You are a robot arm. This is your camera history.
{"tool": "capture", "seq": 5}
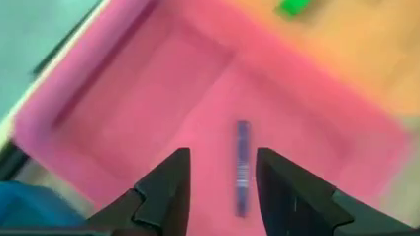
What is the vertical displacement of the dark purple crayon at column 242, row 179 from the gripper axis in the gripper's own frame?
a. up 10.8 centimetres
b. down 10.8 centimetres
b

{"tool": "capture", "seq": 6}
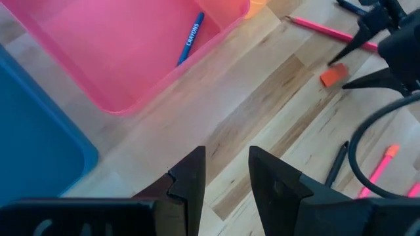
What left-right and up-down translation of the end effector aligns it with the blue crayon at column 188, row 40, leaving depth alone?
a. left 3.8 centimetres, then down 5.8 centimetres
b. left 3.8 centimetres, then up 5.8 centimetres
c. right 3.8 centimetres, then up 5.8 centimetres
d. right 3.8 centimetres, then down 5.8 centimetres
b

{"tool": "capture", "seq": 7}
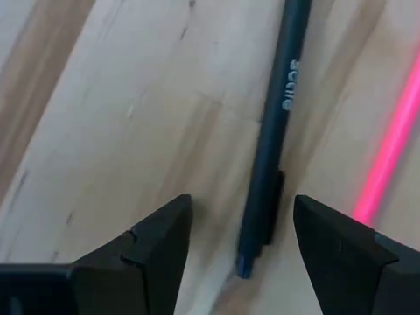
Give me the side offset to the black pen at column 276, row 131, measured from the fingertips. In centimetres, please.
Right 1.0 centimetres

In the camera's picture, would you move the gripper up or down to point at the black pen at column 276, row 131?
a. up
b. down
a

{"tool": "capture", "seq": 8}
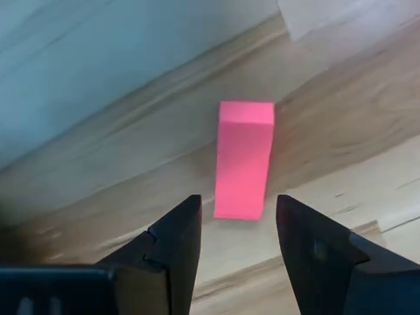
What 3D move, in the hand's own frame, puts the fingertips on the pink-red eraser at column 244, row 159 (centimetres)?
Right 0.1 centimetres, then up 1.6 centimetres, then forward 1.2 centimetres

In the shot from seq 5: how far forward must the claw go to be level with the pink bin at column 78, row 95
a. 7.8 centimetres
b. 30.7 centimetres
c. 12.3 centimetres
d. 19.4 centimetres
d

